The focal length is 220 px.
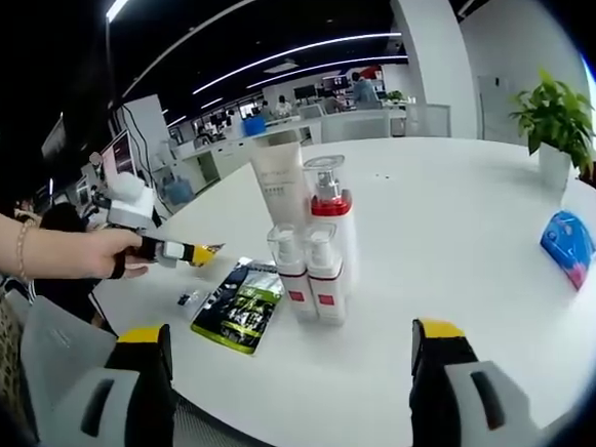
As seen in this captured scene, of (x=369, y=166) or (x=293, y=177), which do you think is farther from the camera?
(x=369, y=166)

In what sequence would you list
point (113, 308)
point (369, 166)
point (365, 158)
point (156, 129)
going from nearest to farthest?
point (113, 308) → point (369, 166) → point (365, 158) → point (156, 129)

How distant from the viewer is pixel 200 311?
0.283m

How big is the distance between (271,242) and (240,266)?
0.628ft

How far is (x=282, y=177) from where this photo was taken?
0.694ft

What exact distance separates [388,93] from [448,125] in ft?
11.786

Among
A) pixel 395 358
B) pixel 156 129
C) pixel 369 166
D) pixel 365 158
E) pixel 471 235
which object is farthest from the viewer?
pixel 156 129

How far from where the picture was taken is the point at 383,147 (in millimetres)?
819

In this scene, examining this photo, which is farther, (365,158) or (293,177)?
(365,158)

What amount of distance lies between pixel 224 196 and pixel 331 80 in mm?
4654

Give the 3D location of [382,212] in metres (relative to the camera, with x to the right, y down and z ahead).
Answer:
(0.163, -0.021, 0.398)

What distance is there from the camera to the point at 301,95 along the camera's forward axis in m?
4.682

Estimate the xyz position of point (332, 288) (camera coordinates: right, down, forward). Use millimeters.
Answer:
(31, 58, 186)

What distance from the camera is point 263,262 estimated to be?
350mm

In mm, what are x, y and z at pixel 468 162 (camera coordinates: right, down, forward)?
(562, -204, 526)

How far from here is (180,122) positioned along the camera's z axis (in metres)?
4.653

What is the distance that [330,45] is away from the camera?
3.893 m

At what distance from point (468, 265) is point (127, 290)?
0.651 m

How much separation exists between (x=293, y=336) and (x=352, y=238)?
129mm

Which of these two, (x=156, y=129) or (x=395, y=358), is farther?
(x=156, y=129)

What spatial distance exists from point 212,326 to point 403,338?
236 millimetres

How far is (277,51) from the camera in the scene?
3555 millimetres

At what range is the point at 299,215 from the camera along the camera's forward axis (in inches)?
8.79
